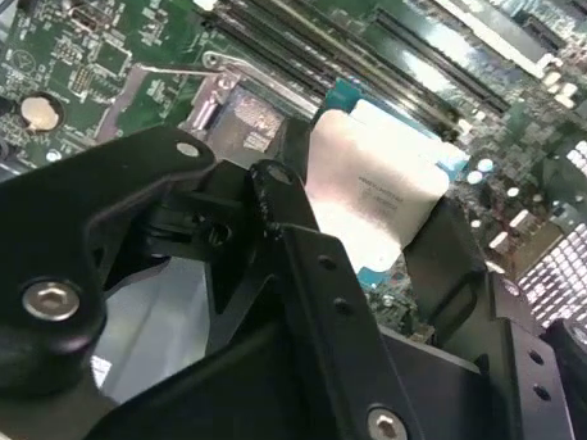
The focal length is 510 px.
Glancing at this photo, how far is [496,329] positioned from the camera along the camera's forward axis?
0.322 ft

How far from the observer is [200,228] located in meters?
0.107

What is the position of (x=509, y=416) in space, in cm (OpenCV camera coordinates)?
(3.3, 3.0, 7.6)

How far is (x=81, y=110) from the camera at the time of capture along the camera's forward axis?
29.6cm

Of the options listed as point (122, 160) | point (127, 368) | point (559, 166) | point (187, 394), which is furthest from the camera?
point (559, 166)

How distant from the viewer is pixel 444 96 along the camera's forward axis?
274 mm

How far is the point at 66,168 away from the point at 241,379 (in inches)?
1.80

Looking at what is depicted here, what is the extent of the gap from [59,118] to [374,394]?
281mm

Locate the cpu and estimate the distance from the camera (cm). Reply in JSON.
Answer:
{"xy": [374, 193], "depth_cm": 14.5}

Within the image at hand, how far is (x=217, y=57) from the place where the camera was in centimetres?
27.2

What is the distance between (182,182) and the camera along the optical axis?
101 millimetres

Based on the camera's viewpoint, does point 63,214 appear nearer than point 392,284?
Yes

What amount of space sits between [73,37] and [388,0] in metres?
0.167

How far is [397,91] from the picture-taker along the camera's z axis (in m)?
0.274

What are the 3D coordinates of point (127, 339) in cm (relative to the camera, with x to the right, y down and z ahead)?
(-8.4, 6.1, 26.7)

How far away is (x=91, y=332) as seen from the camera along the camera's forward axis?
0.064 meters

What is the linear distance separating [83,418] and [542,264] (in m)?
0.270

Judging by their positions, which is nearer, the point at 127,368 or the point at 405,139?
the point at 405,139
